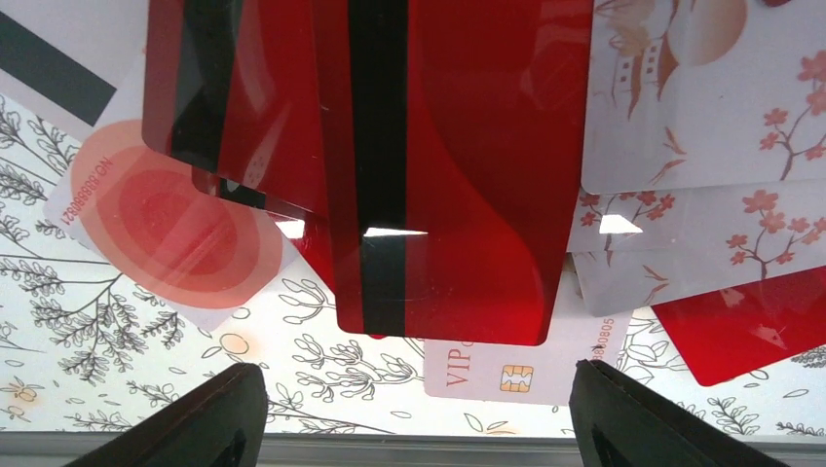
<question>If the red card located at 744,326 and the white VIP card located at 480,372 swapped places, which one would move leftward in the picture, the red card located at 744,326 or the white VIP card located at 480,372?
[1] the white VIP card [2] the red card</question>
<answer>2</answer>
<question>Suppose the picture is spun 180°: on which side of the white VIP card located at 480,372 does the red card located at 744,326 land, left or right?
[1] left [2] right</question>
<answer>1</answer>
